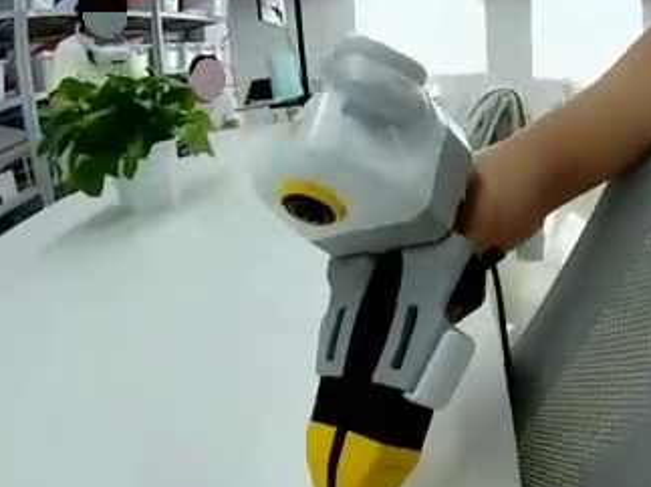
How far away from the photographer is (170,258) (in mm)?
545

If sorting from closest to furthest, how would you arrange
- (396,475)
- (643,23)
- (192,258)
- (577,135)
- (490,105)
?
(396,475) → (577,135) → (192,258) → (490,105) → (643,23)

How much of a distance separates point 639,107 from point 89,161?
2.693 ft

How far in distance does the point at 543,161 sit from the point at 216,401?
0.259 meters

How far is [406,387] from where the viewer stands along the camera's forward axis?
0.490 feet

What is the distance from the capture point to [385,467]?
0.484 ft

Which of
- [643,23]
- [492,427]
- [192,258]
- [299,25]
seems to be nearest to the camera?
[492,427]

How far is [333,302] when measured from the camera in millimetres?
208

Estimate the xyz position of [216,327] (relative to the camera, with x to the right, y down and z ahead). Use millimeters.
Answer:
(-100, 73, 374)

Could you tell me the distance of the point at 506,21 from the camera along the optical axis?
15.374 feet

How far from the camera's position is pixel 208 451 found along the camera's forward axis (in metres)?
0.237

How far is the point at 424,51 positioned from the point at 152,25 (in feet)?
11.223

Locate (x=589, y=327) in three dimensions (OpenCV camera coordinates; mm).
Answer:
(157, 46, 217)

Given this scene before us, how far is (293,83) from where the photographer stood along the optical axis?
2052 millimetres

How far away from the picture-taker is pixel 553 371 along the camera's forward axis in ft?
0.767

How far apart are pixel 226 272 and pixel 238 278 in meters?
0.025

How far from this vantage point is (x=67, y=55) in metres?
1.276

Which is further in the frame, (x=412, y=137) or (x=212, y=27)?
(x=212, y=27)

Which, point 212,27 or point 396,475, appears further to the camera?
point 212,27

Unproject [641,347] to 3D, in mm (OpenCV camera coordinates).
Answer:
(163, 49, 172)

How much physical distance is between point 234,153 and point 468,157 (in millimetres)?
1148

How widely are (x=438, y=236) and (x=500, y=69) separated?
18.701ft

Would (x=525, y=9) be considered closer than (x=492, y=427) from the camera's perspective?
No
